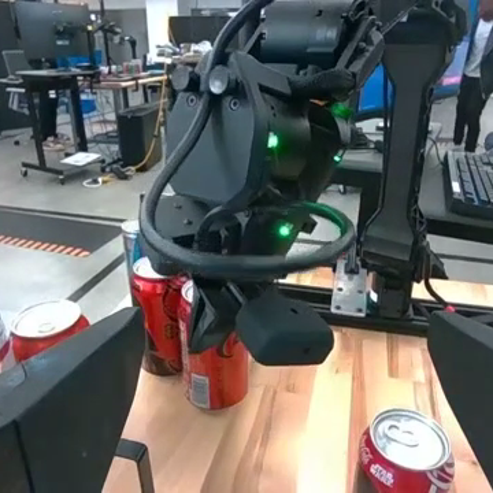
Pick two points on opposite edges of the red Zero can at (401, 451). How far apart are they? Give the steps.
Physical size: about 6.0 cm
Endpoints: (359, 451), (449, 451)
Size in the image = 449 - 359 = 90 px
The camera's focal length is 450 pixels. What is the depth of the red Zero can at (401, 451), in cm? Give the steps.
Distance = focal length * physical size / size in the image = 450 * 6.0 / 90 = 30.0 cm
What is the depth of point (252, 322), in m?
0.28
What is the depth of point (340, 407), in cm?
49.9
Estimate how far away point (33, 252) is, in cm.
278.9
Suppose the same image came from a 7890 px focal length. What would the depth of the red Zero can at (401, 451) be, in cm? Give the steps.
Distance = focal length * physical size / size in the image = 7890 * 6.0 / 90 = 526.0 cm
